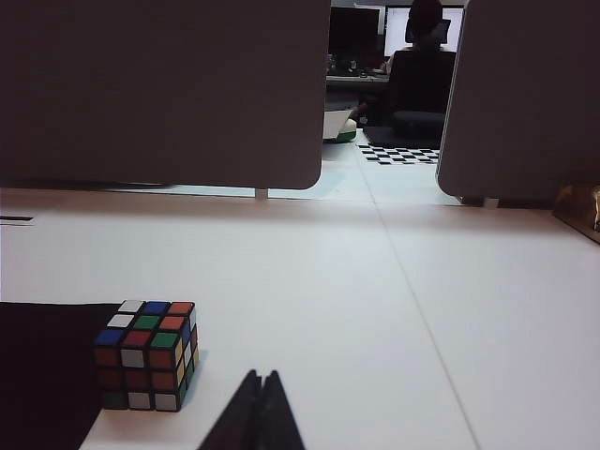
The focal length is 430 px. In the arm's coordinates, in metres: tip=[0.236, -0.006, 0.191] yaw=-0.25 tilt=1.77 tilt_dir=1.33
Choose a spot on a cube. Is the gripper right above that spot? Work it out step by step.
Cube: pixel (146, 355)
Going straight down, the gripper lands: below the image
Offset right in the image ~ -0.097 m
Offset up in the image ~ 0.167 m
Image right, in the arm's axes = (cos(yaw), sin(yaw)) = (cos(-0.25), sin(-0.25)) = (0.969, -0.247)
Image up, in the arm's axes = (-sin(yaw), cos(yaw)) = (0.247, 0.969)
Move = offset right * image right + offset up * image up = -0.097 * (0.969, -0.247) + 0.167 * (0.247, 0.969) = (-0.053, 0.186) m
Target = tip + move = (0.236, -0.006) + (-0.053, 0.186) = (0.183, 0.180) m
Length of the move = sqrt((-0.053)**2 + 0.186**2) = 0.193 m
Lined up (within 0.02 m)? 0.193 >= 0.02, so no
